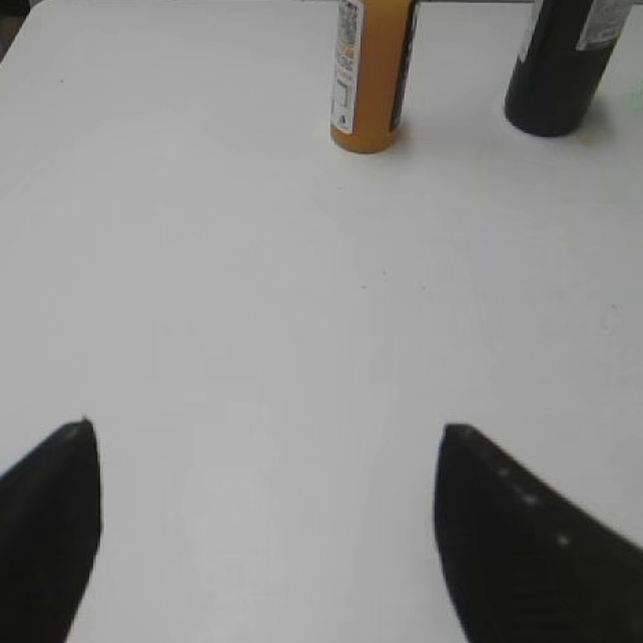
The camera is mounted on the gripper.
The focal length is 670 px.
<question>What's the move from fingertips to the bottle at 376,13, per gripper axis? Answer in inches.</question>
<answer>Along the gripper's own axes, the bottle at 376,13 is offset from the fingertips by 2.8 in to the right, 3.5 in up and 13.6 in forward.</answer>
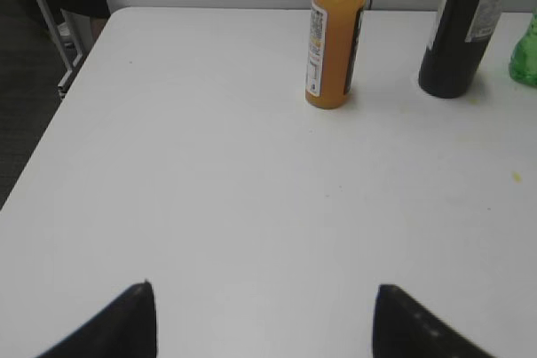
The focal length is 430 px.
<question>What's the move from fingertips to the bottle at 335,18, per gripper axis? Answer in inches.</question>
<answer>Along the gripper's own axes, the bottle at 335,18 is offset from the fingertips by 2.8 in to the right, 3.5 in up and 13.6 in forward.</answer>
